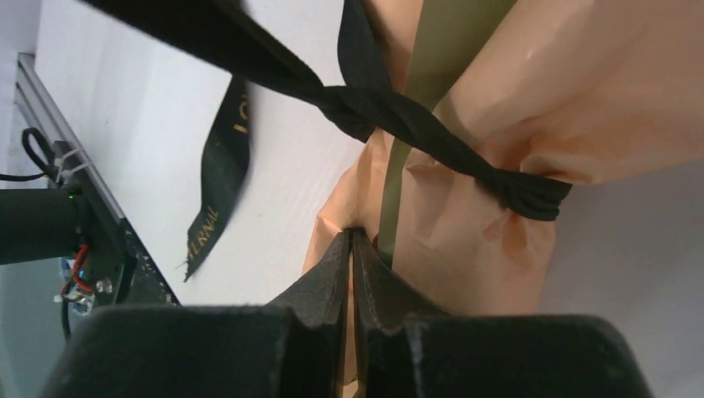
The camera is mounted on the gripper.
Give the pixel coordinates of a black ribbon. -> 359,106
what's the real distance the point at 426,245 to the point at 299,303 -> 4.3 centimeters
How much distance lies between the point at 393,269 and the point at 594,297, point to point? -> 5.9 centimeters
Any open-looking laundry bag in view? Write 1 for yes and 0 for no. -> 0
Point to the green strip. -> 394,178
